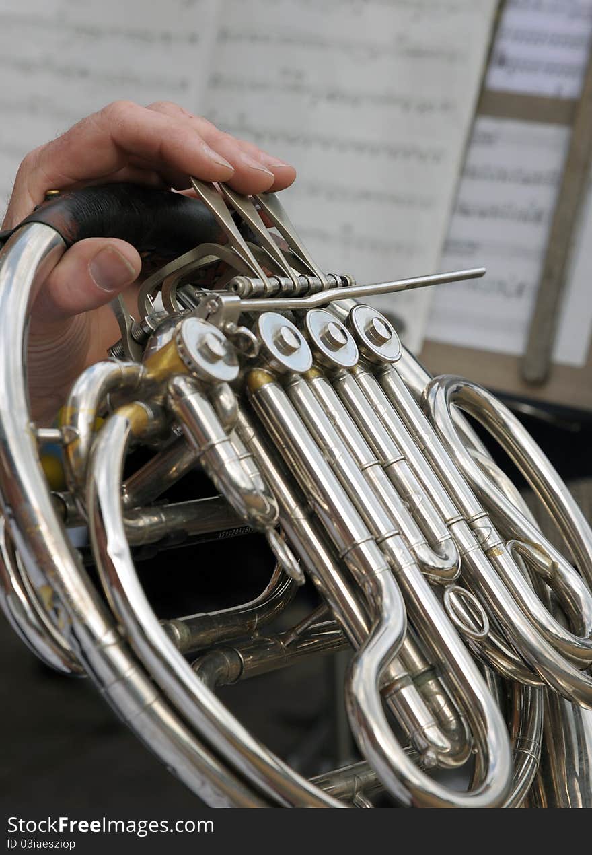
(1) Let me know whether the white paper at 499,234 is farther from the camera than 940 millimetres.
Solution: no
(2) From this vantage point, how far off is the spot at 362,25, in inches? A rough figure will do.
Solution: 29
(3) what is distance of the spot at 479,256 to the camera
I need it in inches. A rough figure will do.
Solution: 28
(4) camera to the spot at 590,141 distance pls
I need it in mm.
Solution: 682
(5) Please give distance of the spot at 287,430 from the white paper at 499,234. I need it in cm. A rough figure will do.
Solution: 47
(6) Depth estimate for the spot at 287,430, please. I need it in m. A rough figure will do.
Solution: 0.26
